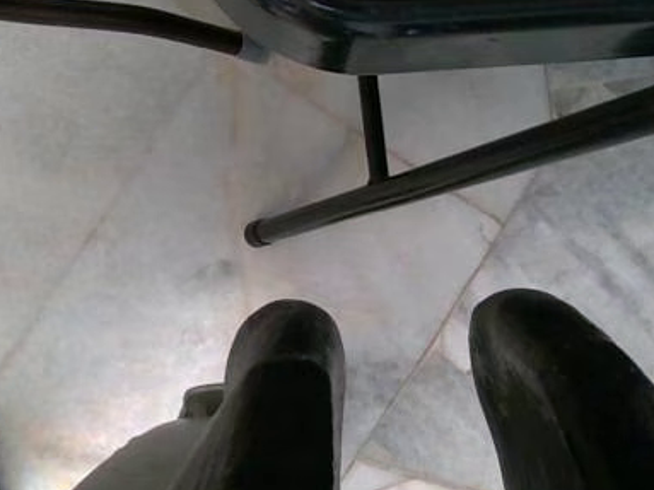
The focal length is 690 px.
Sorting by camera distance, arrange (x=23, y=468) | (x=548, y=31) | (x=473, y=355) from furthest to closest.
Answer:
(x=23, y=468)
(x=548, y=31)
(x=473, y=355)

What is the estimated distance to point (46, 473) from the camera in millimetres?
600

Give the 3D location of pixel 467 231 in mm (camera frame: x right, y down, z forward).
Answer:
(134, -13, 662)

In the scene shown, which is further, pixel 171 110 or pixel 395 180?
pixel 171 110

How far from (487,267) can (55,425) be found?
1.407 ft

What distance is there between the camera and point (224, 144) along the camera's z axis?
63.5 cm

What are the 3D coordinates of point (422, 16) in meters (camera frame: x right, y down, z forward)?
(0.031, -0.075, 0.229)

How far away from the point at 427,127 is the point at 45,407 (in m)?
0.43

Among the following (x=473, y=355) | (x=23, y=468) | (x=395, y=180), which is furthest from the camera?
(x=23, y=468)

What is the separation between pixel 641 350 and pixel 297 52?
56.8cm

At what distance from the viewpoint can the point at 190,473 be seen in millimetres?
65

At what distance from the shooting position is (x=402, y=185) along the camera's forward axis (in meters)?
0.47

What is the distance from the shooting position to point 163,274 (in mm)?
622

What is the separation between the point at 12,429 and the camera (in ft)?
1.97

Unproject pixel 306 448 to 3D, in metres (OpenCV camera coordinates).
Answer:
(-0.002, 0.019, 0.064)

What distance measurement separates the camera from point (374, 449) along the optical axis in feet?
2.09

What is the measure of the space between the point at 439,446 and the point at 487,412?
576mm

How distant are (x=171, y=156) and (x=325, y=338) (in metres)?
0.57

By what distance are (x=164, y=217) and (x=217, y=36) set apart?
17.1 cm

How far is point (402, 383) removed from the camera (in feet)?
2.11

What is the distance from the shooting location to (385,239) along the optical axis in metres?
0.65

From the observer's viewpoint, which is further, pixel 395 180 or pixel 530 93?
pixel 530 93

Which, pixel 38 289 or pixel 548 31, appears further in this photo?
pixel 38 289
